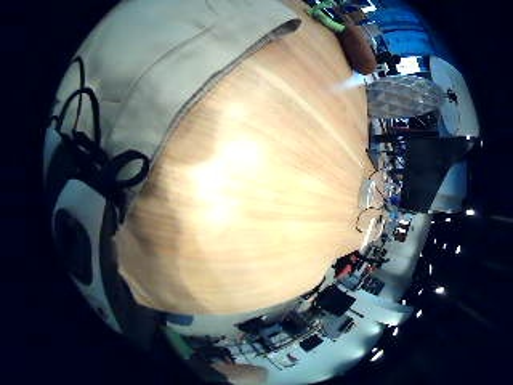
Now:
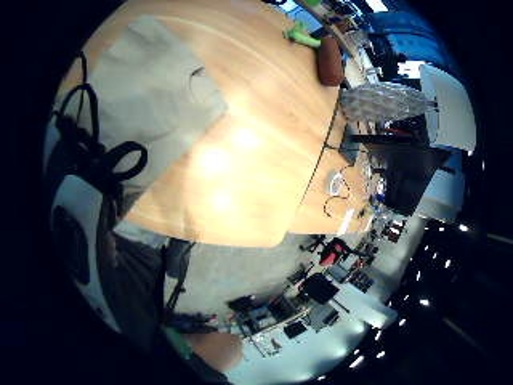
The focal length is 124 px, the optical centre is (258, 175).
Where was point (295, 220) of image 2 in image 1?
[335, 248]
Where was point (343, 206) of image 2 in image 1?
[370, 216]
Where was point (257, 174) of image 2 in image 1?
[310, 197]
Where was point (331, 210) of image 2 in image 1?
[362, 225]
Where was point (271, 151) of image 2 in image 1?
[327, 154]
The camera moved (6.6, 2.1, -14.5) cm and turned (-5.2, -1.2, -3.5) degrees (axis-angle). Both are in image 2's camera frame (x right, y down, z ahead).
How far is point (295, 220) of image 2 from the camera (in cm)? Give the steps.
In image 1: (335, 248)
Lens distortion: too large to triangulate
Estimated depth ≈ 42.6 cm
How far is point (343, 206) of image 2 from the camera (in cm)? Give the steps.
In image 1: (370, 216)
Lens distortion: too large to triangulate
Estimated depth ≈ 61.4 cm
